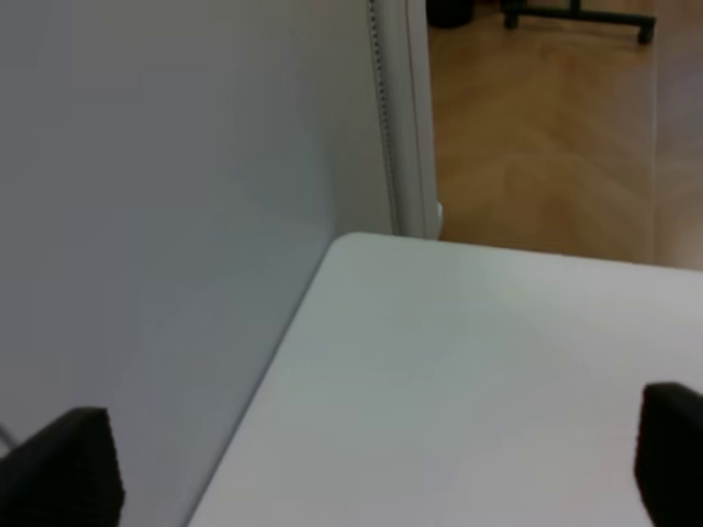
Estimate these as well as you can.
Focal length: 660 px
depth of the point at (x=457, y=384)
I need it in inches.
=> 21.2 inches.
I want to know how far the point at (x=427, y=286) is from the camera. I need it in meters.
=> 0.623 meters.
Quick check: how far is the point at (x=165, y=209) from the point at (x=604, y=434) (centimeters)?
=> 34.5 centimeters.
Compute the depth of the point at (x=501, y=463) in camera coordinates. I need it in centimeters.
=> 48.3 centimeters.
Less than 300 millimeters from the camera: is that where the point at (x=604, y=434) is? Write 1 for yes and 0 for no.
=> 0
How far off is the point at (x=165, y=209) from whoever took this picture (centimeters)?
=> 41.2 centimeters.
